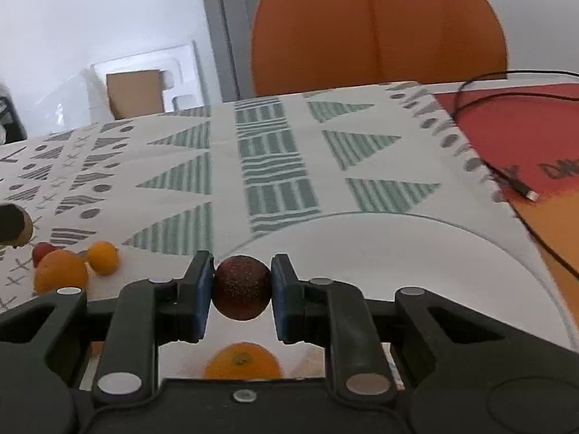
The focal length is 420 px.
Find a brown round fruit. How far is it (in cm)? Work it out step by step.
Pixel: (240, 294)
Opposite edges: (241, 255), (241, 320)
Size in the image = 320 − 255 = 65 px
Real size ≈ 2.0 cm
Depth = focal length × real size / size in the image = 420 × 2.0 / 65 = 12.9 cm
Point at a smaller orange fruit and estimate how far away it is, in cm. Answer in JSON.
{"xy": [61, 268], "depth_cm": 26.5}
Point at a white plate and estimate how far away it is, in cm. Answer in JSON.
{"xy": [382, 252], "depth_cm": 24.3}
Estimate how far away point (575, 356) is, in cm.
5.1
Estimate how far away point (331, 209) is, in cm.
32.6
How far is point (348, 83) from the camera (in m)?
0.73
